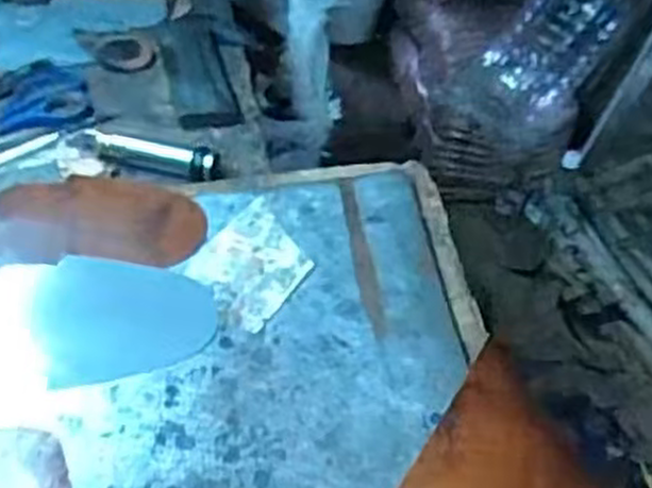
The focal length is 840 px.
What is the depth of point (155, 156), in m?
0.67
